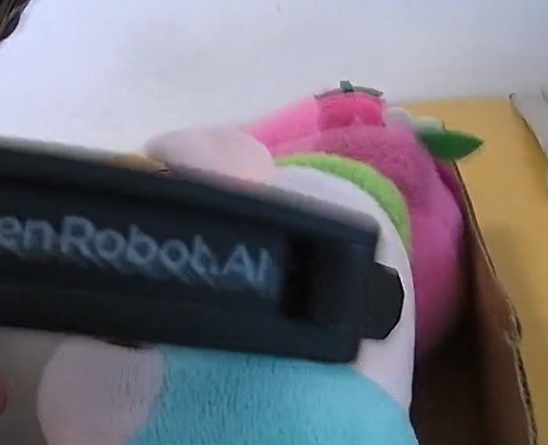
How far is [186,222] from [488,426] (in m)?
0.162

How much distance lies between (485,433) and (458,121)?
54.2cm

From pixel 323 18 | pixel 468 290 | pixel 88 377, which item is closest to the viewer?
pixel 88 377

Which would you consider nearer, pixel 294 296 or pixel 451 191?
pixel 294 296

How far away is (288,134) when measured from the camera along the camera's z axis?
0.299 meters

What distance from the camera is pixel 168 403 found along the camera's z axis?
80 mm

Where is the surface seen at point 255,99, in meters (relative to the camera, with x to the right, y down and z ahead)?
(-0.030, -0.218, 0.816)

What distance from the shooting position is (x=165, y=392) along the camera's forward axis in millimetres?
81

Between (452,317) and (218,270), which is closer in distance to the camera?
(218,270)

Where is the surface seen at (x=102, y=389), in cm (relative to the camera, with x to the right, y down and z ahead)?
(-3.3, 3.1, 8.3)

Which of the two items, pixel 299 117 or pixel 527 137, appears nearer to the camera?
pixel 299 117

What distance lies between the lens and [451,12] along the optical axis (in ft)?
2.232

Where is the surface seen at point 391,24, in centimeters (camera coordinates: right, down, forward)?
(18.5, -33.1, 71.1)

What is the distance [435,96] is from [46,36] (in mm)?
708

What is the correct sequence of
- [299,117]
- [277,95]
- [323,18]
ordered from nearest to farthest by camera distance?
1. [299,117]
2. [323,18]
3. [277,95]

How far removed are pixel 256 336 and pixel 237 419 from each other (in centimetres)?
2.0

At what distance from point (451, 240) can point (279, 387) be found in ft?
0.455

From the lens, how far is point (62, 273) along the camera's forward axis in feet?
0.181

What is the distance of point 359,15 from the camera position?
71.6 centimetres

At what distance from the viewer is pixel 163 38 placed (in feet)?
2.575

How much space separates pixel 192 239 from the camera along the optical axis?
0.212 ft

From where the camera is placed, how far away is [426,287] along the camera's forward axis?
18.9cm
